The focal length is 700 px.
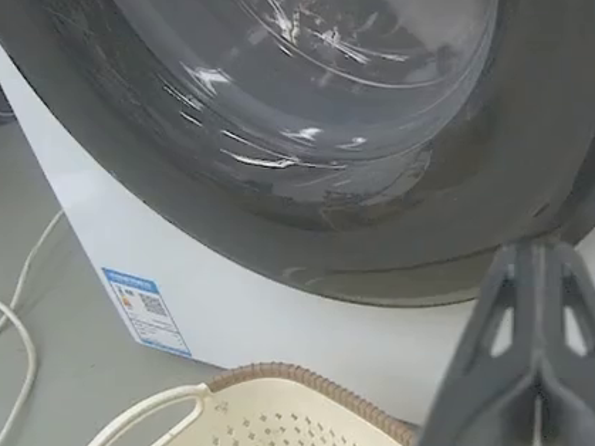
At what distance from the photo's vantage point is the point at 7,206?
4.048 ft

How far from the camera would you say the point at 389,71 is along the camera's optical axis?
473mm

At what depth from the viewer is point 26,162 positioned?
1342 mm

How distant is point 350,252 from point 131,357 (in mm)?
476

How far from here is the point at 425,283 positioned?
1.482ft

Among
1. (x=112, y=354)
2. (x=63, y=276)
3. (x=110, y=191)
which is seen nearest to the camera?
(x=110, y=191)

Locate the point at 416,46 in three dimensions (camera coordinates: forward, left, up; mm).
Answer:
(449, -74, 115)

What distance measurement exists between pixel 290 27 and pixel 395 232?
0.169 m

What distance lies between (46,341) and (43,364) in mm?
40

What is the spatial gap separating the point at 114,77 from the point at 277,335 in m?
0.270

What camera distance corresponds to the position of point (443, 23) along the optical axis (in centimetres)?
42.6

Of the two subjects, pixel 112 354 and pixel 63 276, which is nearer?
pixel 112 354

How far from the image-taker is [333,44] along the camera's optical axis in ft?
1.619

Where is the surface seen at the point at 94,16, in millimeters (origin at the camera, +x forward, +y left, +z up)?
(534, 133, 141)

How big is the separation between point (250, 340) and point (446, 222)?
34.8 cm

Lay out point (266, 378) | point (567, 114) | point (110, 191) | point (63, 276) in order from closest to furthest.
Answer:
1. point (567, 114)
2. point (266, 378)
3. point (110, 191)
4. point (63, 276)

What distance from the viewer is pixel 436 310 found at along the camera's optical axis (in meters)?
0.538

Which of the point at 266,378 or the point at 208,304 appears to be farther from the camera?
the point at 208,304

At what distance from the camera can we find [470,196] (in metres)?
0.392

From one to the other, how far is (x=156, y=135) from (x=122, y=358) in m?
0.408

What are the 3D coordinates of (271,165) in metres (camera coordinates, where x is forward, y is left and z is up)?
(0.501, 0.016, 0.039)

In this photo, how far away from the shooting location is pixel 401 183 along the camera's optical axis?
426mm
